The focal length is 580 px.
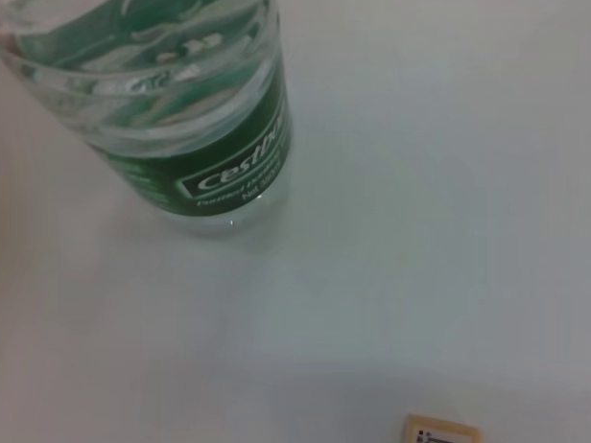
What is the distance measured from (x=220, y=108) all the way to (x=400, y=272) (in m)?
0.104

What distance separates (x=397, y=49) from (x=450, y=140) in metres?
0.043

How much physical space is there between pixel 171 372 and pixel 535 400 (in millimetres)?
124

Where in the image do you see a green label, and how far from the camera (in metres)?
[163,181], 0.156 metres

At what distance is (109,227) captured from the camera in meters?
0.221

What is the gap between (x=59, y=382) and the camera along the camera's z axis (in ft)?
0.679

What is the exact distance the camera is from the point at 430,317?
8.07 inches

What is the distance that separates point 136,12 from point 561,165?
169 mm

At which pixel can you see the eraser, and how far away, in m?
(441, 435), 0.190 m

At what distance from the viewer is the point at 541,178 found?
0.710ft

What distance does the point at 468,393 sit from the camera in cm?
19.8

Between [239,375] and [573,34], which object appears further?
[573,34]

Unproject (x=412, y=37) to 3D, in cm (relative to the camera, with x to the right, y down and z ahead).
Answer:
(4.6, -7.3, 23.3)

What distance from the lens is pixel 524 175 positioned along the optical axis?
0.217 m

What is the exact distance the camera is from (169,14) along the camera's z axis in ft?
0.355

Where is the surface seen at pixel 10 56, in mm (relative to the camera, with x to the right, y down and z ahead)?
(-54, -31, 110)

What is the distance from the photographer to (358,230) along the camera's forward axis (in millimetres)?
215
